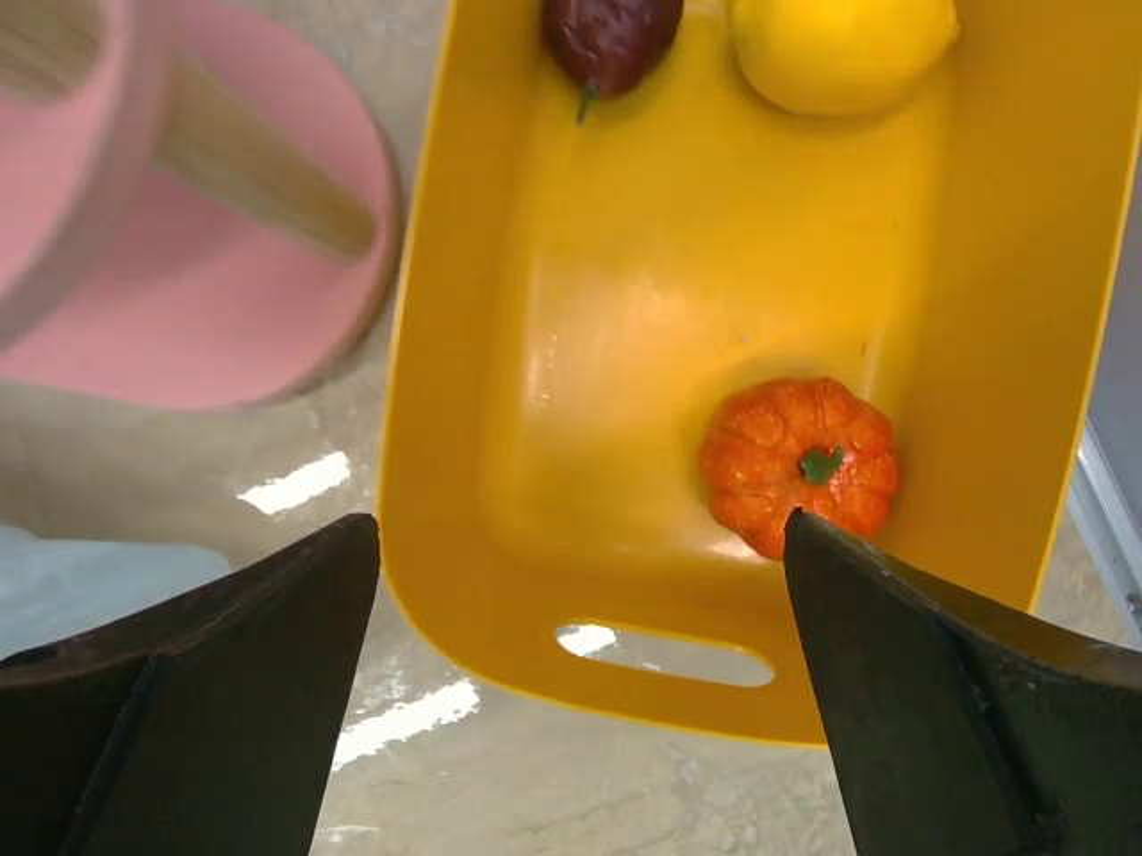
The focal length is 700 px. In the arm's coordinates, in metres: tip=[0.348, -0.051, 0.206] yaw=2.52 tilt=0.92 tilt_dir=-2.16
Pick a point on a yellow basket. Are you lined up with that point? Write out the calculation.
Yellow basket: at (684, 248)
Where the gripper would land, going straight down: (600, 492)
Gap right in the picture ≈ 0.039 m
Gap up in the picture ≈ 0.112 m
Picture right, in the arm's axes = (cos(yaw), sin(yaw)) = (cos(2.52), sin(2.52)) = (-0.813, 0.582)
Picture up, in the arm's axes = (-sin(yaw), cos(yaw)) = (-0.582, -0.813)
Move = gap right × picture right + gap up × picture up = 0.039 × (-0.813, 0.582) + 0.112 × (-0.582, -0.813) = (-0.097, -0.068) m
New position = tip + move = (0.348, -0.051) + (-0.097, -0.068) = (0.251, -0.119) m
Length of the move = √((-0.097)² + (-0.068)²) = 0.118 m
Lined up (within 0.02 m)? 0.118 ≥ 0.02, so no
